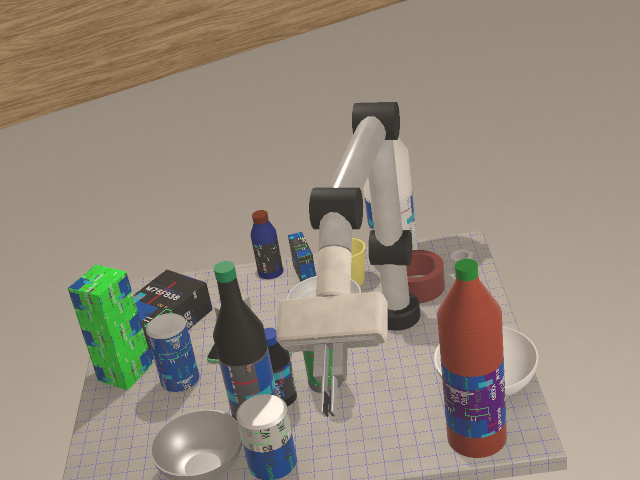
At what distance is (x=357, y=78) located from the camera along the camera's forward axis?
4793 mm

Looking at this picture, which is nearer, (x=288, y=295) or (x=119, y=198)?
(x=288, y=295)

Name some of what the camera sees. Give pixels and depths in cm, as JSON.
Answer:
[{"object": "box", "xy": [301, 256], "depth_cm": 181.5}, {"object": "bottle", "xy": [265, 246], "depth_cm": 185.6}]

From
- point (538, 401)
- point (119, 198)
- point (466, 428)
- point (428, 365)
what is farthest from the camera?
point (119, 198)

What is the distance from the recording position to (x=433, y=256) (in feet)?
5.916

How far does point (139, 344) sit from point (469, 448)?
0.591 m

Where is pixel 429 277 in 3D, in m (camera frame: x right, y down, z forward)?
(0.194, 0.066, 1.750)

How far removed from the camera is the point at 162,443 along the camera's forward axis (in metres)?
1.498

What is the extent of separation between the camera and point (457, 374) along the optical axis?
1.362 metres

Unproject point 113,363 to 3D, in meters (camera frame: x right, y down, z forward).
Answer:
(-0.344, 0.206, 1.647)

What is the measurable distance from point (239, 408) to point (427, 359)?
1.190 ft

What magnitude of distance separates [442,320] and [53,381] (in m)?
2.070

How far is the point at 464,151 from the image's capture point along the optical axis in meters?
4.031

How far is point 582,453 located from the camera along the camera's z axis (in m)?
2.570

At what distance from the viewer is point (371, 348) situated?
1680 millimetres

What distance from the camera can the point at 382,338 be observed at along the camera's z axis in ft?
4.188

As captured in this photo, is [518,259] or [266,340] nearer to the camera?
[266,340]

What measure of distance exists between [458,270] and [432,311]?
0.452 meters
